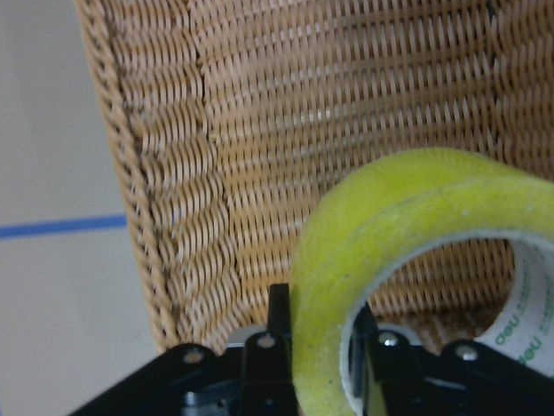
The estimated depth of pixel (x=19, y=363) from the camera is 359 millimetres.
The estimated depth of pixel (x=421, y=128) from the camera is 241 millimetres.
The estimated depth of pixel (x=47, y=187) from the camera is 314 millimetres.
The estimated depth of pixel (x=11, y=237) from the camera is 331 millimetres.
